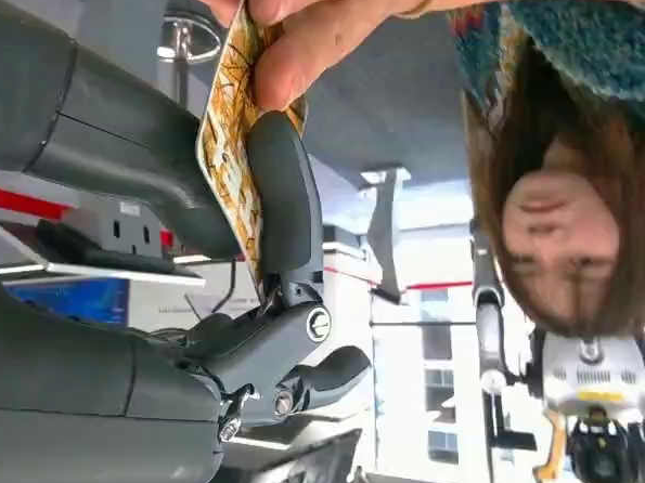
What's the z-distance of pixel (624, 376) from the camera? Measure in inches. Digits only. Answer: 57
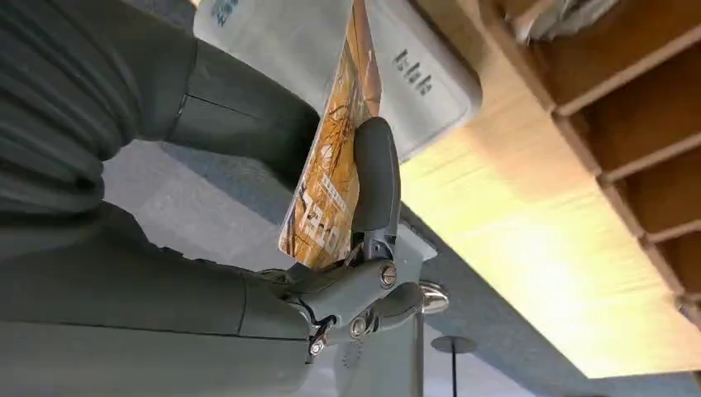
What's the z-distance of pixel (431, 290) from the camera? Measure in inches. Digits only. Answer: 69
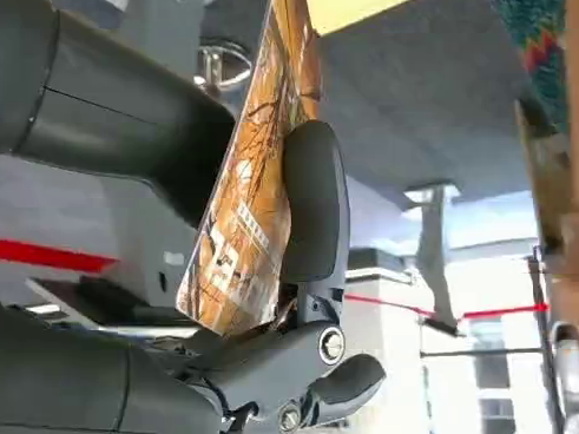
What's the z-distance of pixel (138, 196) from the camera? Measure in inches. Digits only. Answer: 47
